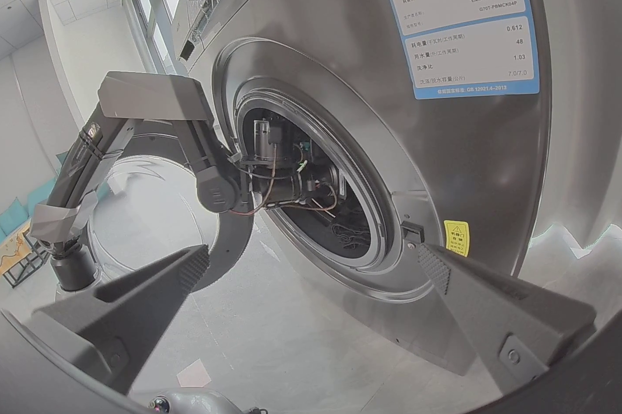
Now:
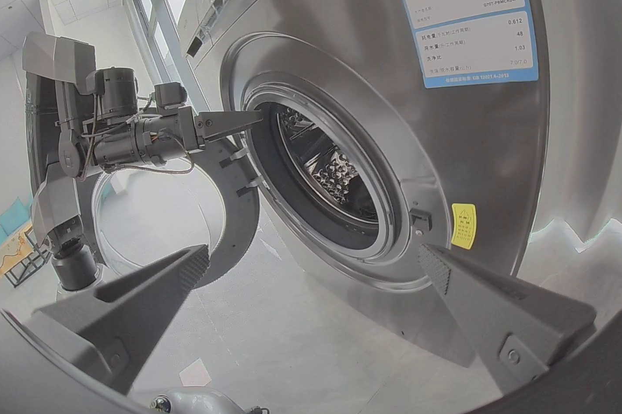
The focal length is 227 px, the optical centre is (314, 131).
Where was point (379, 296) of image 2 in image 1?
[373, 304]
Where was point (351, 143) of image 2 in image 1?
[340, 152]
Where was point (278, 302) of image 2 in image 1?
[273, 307]
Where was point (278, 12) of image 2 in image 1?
[264, 17]
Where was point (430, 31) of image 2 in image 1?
[420, 38]
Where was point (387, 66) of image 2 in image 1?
[375, 75]
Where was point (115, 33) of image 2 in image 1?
[114, 34]
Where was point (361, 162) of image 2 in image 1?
[351, 172]
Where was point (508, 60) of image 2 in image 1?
[506, 71]
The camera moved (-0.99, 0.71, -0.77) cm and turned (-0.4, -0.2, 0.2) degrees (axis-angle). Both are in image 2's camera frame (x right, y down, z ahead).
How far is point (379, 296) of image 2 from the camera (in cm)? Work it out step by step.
Match in image 1: (373, 304)
Lens distortion: too large to triangulate
Depth by eye ≈ 35.9 cm
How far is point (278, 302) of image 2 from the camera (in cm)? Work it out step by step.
Match in image 1: (273, 307)
Lens distortion: too large to triangulate
Depth by eye ≈ 61.5 cm
